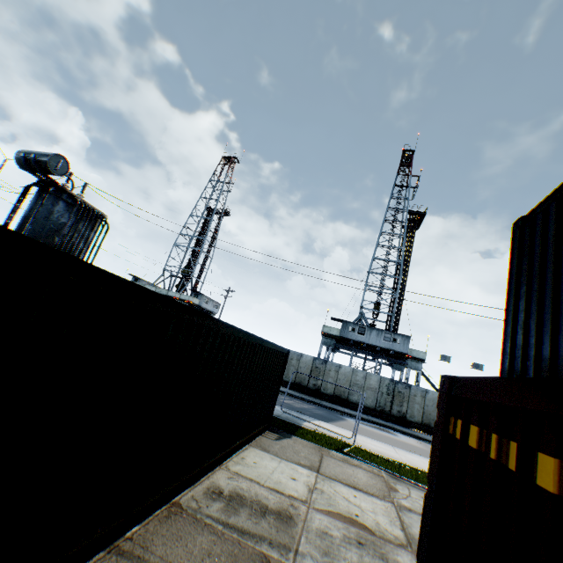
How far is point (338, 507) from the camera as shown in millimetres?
6094

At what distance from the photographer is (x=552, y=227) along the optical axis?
3.94 m

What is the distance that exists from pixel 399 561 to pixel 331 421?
1278 centimetres

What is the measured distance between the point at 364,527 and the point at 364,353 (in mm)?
25826

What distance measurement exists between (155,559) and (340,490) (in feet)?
16.5

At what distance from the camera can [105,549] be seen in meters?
3.35

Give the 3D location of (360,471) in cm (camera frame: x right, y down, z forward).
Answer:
(246, 596, 880)

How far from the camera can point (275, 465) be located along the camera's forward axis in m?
7.34

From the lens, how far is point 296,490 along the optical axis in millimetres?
6305

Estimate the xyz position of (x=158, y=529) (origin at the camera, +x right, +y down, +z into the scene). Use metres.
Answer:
(-1.71, 3.45, 3.92)

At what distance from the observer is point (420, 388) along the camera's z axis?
942 inches

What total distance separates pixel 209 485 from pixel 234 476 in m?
0.80

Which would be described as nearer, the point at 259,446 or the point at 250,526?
the point at 250,526

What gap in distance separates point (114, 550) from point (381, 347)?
28.5 meters

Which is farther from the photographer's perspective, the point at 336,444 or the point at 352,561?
the point at 336,444

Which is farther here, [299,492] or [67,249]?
[67,249]

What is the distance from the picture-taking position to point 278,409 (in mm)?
14898

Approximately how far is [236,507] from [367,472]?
18.6 ft

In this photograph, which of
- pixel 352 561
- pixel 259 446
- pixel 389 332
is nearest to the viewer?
pixel 352 561

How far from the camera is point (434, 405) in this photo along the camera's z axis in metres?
23.3

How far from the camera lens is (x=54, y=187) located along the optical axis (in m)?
10.9

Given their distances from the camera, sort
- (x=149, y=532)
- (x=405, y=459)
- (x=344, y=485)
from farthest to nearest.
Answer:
(x=405, y=459)
(x=344, y=485)
(x=149, y=532)

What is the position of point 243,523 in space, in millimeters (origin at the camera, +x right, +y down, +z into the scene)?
(-622, 3941, 4578)
